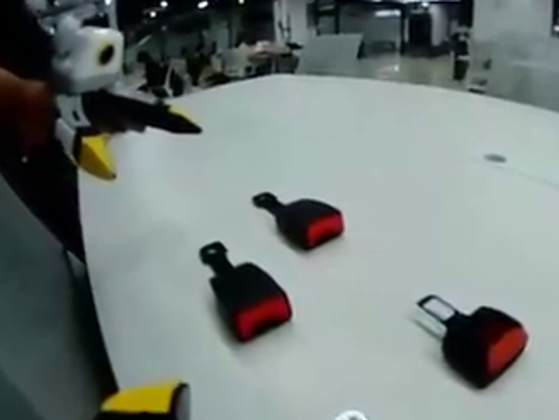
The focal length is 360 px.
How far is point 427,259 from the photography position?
0.31 meters

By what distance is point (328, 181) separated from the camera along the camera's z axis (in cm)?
50.6

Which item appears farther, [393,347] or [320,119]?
[320,119]

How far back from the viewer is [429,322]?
0.798ft

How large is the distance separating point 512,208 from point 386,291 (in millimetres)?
222

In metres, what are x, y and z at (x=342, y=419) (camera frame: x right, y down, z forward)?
(0.032, 0.125, 0.186)

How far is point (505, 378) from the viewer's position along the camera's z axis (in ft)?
0.59

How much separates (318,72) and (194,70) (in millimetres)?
3721

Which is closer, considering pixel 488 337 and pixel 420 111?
pixel 488 337

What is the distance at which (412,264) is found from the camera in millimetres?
310

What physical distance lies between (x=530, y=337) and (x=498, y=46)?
55.85 inches

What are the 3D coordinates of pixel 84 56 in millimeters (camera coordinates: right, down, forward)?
(-201, -148, 293)

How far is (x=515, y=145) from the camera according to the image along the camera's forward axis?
56.9 cm

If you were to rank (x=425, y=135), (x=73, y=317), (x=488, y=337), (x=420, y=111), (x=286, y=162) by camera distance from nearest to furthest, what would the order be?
(x=488, y=337)
(x=73, y=317)
(x=286, y=162)
(x=425, y=135)
(x=420, y=111)

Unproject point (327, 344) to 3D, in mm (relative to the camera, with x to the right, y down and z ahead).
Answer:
(32, 97, 246)

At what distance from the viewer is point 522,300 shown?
23.8 cm

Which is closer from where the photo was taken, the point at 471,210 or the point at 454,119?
the point at 471,210

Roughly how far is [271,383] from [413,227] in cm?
23.0

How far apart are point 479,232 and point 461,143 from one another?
0.33 m

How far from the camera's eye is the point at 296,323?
270 millimetres

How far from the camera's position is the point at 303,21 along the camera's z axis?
559.7 cm

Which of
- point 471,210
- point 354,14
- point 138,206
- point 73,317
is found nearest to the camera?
point 73,317

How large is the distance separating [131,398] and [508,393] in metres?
0.22
